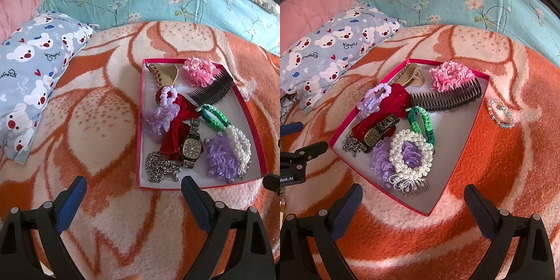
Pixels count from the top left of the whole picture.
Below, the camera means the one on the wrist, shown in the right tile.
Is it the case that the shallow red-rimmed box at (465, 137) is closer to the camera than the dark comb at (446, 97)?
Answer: Yep.
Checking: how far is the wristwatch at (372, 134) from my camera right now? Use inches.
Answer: 8.1
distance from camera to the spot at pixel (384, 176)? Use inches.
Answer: 6.4
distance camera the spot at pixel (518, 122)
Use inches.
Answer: 8.6
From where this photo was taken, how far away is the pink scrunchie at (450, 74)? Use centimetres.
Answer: 24.5
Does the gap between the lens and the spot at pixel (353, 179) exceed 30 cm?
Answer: Nope.
